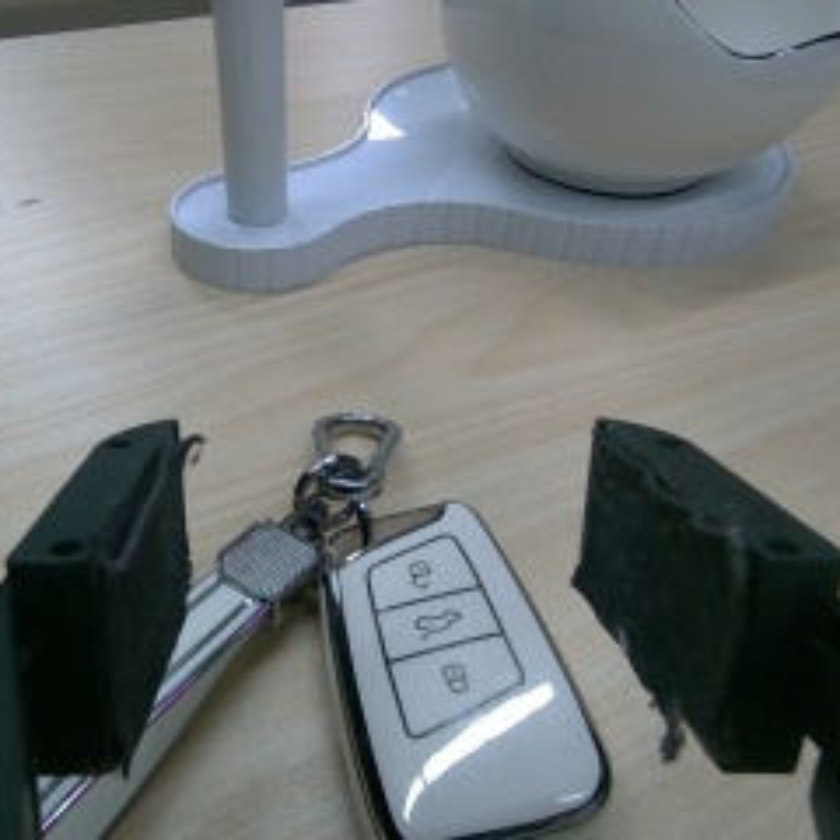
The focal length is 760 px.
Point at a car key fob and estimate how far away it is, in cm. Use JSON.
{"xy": [470, 743], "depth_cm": 12.2}
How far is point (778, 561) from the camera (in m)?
0.068
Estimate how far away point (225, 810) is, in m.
0.128
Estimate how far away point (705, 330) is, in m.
0.237
